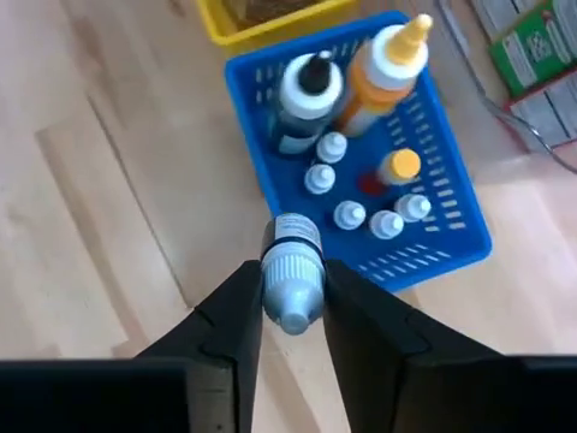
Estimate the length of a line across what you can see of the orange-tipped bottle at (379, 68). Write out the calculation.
True size: about 3.3 cm
Edge pixels: (360, 49), (406, 95)
Size in the image = sqrt((406 - 360)^2 + (95 - 49)^2) = 65 px
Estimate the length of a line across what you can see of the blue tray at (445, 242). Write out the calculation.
True size: about 11.4 cm
Edge pixels: (263, 193), (448, 126)
Size in the image = sqrt((448 - 263)^2 + (193 - 126)^2) = 197 px
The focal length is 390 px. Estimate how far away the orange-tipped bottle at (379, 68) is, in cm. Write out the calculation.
Distance from the camera = focal length * true size / size in the image = 390 * 3.3 / 65 = 19.8 cm
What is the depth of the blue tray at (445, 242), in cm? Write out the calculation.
Distance from the camera = focal length * true size / size in the image = 390 * 11.4 / 197 = 22.6 cm
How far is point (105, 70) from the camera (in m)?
0.272
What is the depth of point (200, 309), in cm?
7.6
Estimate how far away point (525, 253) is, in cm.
28.0
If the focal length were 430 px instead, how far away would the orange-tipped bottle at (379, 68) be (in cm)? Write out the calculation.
Distance from the camera = focal length * true size / size in the image = 430 * 3.3 / 65 = 21.8 cm
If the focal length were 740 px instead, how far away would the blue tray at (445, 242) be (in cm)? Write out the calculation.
Distance from the camera = focal length * true size / size in the image = 740 * 11.4 / 197 = 42.8 cm
